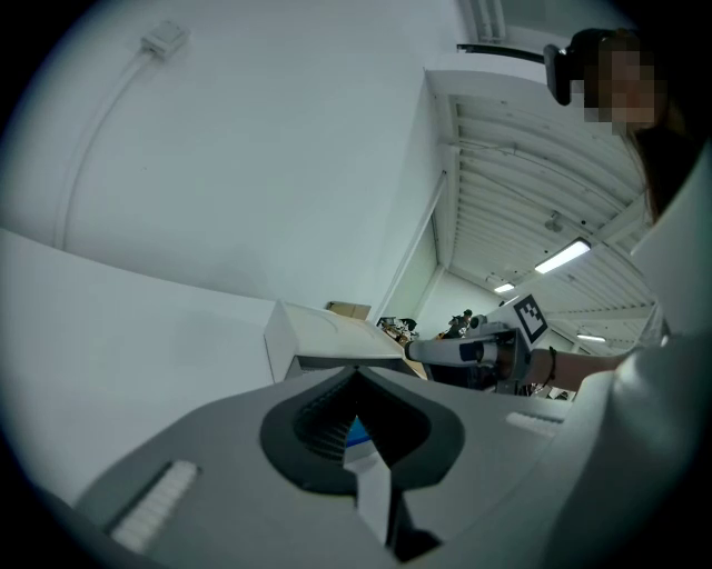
[request] What's the distance to the container seen at [323, 338] from the camera position?
1. 248 millimetres 2. 354 millimetres
[reply] 1
[request] Report the depth difference of the point at [406, 260] with respect to the point at [259, 331].
1. 464 millimetres 2. 804 millimetres 3. 2418 millimetres 4. 1394 millimetres
[reply] 4
[request] Do you think the point at [250, 250] or the point at [471, 289] is closer to the camera?
1. the point at [471, 289] 2. the point at [250, 250]
[reply] 2
[request] please estimate depth for the point at [215, 191]
1. 1512 millimetres 2. 712 millimetres 3. 158 millimetres 4. 335 millimetres
[reply] 4
[request] For this image, determine the depth of the point at [481, 249].
1. 872 millimetres 2. 1654 millimetres 3. 3138 millimetres 4. 460 millimetres
[reply] 3
[request] Report the depth value at the point at [228, 261].
1. 450 millimetres 2. 235 millimetres
[reply] 1
